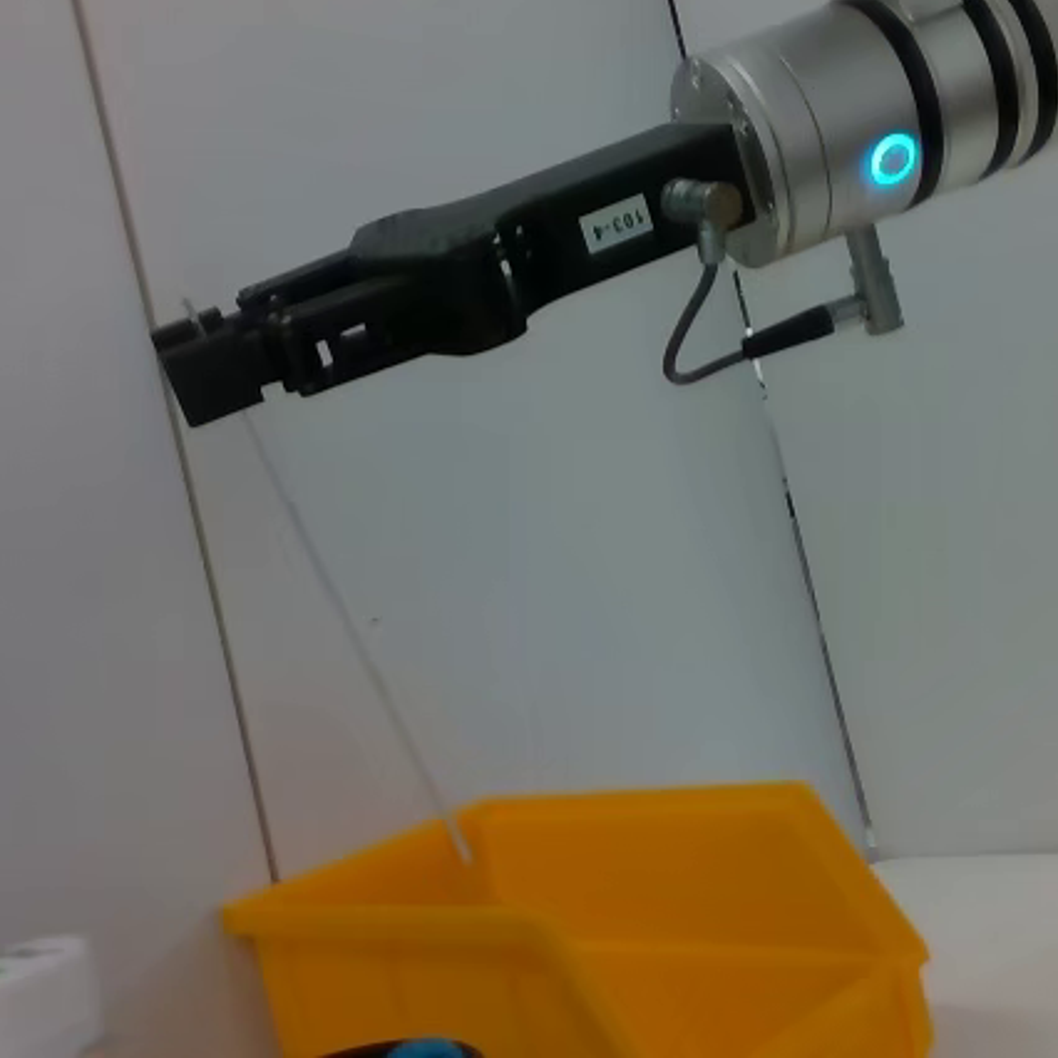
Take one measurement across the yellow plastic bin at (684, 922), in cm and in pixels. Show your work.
Real size ≈ 25.2 cm
Opposite edges: (227, 921), (905, 921)
Size in the image = 905 - 227 = 678 px
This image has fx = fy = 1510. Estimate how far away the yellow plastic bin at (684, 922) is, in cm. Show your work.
Distance = focal length × real size / size in the image = 1510 × 25.2 / 678 = 56.1 cm
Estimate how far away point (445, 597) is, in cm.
69.8
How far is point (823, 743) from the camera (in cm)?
89.0
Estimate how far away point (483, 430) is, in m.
0.734
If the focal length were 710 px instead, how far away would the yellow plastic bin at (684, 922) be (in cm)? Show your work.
Distance = focal length × real size / size in the image = 710 × 25.2 / 678 = 26.4 cm
